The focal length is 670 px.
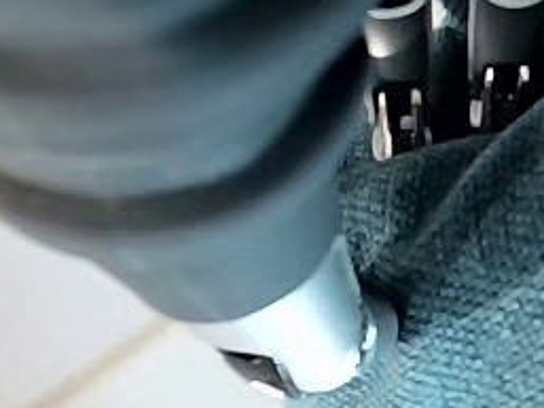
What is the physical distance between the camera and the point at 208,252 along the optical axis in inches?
2.42

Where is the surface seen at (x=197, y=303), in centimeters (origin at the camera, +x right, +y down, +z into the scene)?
(-0.7, 1.0, 6.9)

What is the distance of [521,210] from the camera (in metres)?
0.081

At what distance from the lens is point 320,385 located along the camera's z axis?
0.284ft

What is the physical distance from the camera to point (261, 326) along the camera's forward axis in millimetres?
75

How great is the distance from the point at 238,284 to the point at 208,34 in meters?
0.027

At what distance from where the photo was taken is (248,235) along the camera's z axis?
6.2 cm

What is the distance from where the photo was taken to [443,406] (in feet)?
0.312

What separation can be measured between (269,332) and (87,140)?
0.110ft

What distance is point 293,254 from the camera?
0.067 m

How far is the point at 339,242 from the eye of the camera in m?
0.074

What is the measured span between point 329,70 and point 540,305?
0.139 feet

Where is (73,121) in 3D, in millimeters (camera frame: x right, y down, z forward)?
(-14, -6, 52)

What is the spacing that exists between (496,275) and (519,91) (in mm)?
37

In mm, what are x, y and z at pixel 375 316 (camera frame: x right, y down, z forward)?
(16, 17, 98)

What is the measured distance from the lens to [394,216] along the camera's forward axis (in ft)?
0.330

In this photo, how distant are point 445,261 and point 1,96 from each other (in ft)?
0.196

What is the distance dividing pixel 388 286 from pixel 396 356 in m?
0.011
